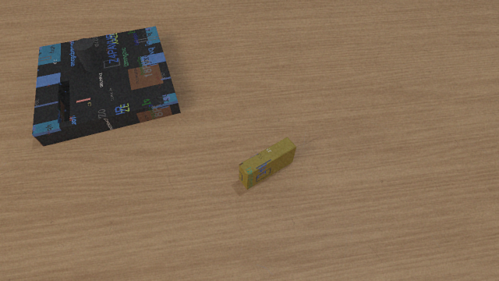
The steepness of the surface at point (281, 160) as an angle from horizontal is 89°.
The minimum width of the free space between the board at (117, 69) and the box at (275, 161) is 10.0 centimetres.
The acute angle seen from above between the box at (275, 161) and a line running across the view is 34°.
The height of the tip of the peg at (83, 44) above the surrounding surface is 2.8 centimetres.
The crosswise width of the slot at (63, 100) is 1.1 centimetres.
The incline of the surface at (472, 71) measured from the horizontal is 0°.
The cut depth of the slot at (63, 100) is 1.3 centimetres.
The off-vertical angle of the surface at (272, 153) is 90°.
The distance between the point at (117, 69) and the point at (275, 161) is 20.1 centimetres.
